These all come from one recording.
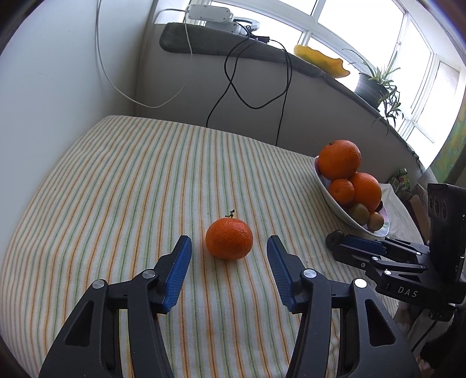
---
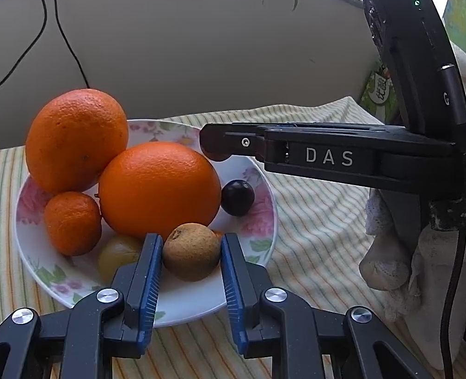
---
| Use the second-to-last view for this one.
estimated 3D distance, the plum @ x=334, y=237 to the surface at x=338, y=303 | 13.5cm |
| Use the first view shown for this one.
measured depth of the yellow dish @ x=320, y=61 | 35.3cm |
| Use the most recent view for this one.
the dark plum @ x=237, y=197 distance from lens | 18.7cm |
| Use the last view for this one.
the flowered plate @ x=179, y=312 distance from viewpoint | 13.1cm |
